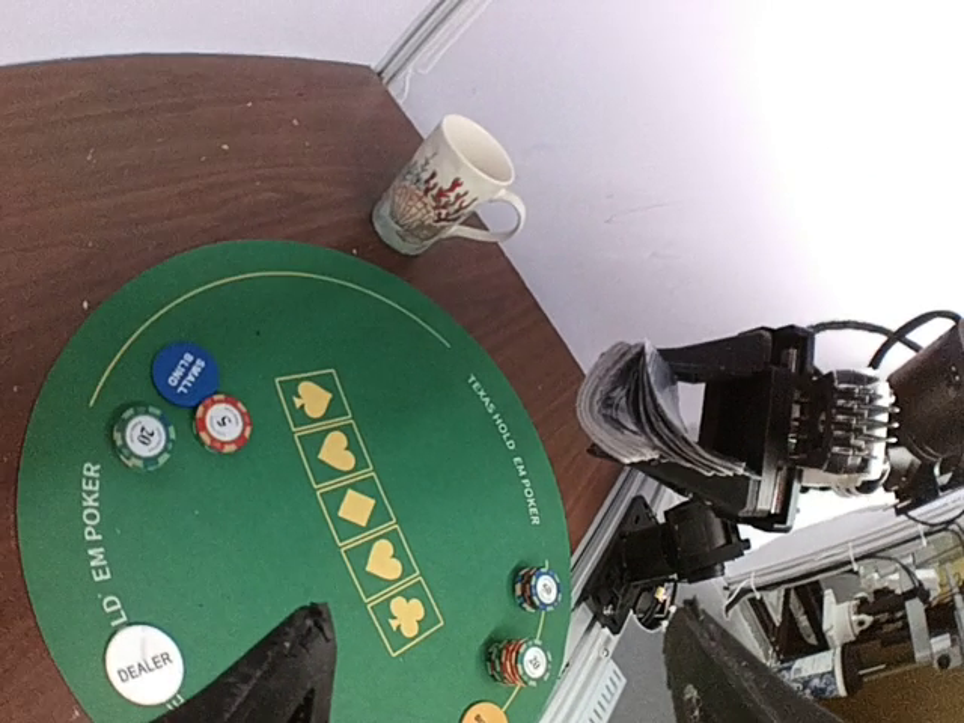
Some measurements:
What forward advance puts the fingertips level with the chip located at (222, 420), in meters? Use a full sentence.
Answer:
Projected onto the approach axis, the distance from the fingertips to the chip located at (222, 420) comes to 0.199 m.
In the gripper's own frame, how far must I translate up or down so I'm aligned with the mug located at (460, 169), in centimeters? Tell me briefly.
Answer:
It's 7.5 cm up in the gripper's frame.
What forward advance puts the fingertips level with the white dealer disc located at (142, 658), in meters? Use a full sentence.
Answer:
Projected onto the approach axis, the distance from the fingertips to the white dealer disc located at (142, 658) comes to 0.056 m.
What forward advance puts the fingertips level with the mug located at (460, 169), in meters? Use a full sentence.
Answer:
Projected onto the approach axis, the distance from the fingertips to the mug located at (460, 169) comes to 0.409 m.
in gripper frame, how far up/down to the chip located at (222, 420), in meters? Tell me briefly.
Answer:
Go 0.068 m down.
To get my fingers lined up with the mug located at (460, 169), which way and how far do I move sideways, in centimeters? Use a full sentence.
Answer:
The left-right offset of the mug located at (460, 169) with respect to the end effector is 4.0 cm to the left.
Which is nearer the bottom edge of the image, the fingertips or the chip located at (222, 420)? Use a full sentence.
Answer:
The fingertips are closer to the bottom edge than the chip located at (222, 420).
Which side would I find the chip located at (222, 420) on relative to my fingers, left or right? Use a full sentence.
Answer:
From the hand's current position, the chip located at (222, 420) is to the left.
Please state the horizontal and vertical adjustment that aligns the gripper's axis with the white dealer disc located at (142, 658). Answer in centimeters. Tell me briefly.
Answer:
It's 20.3 cm to the left and 14.6 cm down.
